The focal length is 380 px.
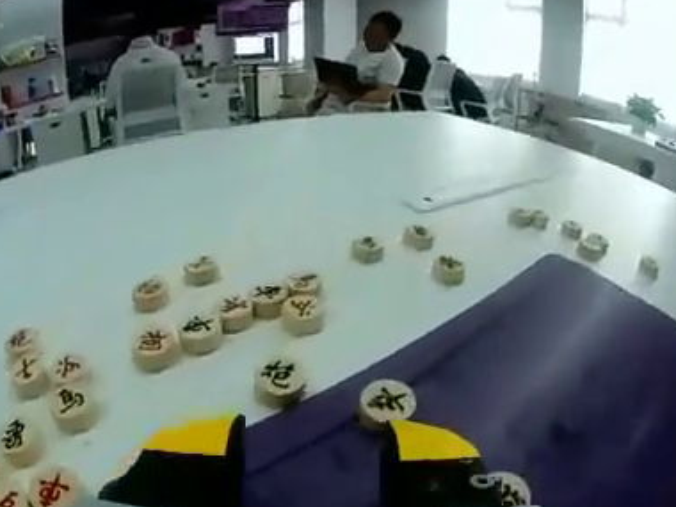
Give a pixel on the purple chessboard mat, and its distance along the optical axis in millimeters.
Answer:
[595,401], 170 millimeters

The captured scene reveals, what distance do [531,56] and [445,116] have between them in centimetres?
426.8

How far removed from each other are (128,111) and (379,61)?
164.2cm

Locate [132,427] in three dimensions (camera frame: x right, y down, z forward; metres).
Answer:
(-0.100, 0.088, 0.152)

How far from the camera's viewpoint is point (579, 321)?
0.235 metres

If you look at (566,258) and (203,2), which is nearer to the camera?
(566,258)

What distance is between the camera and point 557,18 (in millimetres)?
3455

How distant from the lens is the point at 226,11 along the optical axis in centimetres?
249.8

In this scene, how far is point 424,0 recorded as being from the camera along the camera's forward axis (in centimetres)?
483.8

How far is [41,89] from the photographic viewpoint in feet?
7.620

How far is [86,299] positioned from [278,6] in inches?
121.23

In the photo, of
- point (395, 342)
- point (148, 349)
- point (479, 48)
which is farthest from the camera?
point (479, 48)

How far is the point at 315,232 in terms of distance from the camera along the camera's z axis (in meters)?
0.349

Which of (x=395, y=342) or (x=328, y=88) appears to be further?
(x=328, y=88)

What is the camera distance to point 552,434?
0.509ft

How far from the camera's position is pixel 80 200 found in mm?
418

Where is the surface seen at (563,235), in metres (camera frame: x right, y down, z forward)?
(0.251, -0.019, 0.363)

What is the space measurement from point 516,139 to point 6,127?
3.260 meters
